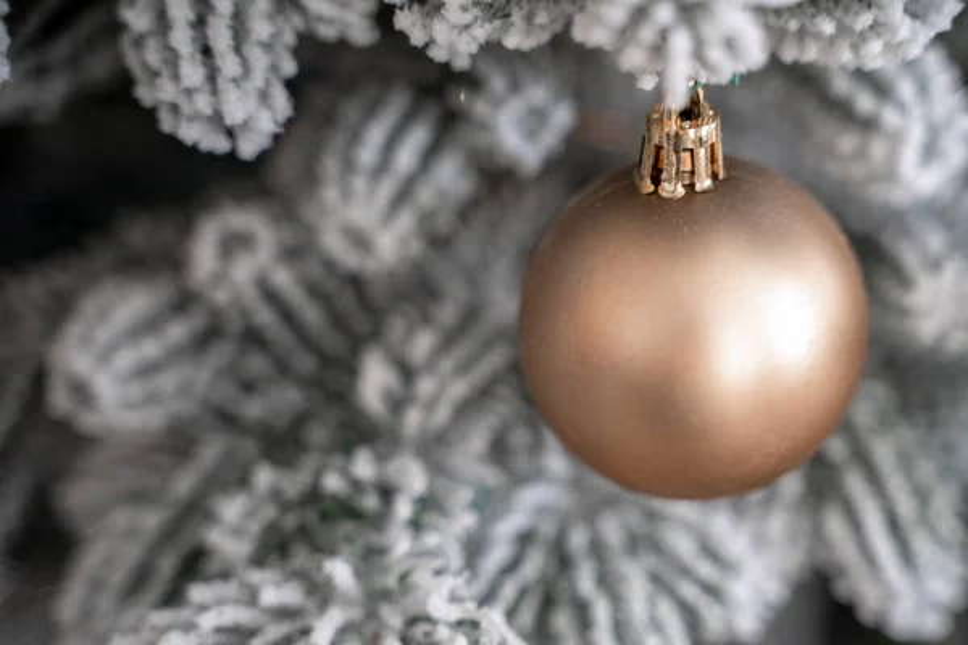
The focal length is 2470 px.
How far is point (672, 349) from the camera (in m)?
0.389
